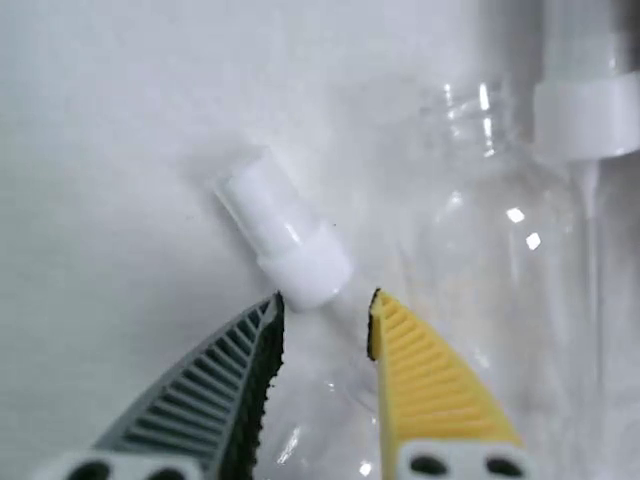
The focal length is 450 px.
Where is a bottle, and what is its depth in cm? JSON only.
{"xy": [496, 249], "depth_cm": 13.4}
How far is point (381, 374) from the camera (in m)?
0.102
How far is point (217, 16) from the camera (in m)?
0.116
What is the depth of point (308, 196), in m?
0.131
